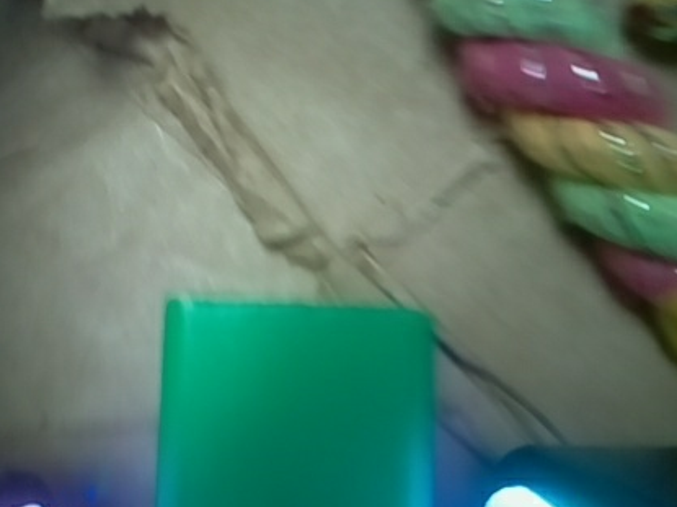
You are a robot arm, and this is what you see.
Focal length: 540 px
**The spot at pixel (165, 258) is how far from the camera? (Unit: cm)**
7.3 centimeters from the camera.

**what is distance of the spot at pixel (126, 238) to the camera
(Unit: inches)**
Around 2.9 inches.

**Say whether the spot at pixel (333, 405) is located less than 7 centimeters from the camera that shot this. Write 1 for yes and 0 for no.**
1

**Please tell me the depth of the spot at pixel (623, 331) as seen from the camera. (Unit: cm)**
Looks like 7.9 centimeters.

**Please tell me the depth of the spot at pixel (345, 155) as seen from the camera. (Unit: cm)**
About 8.0 centimeters from the camera.

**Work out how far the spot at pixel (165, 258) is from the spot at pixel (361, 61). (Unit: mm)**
41 millimeters

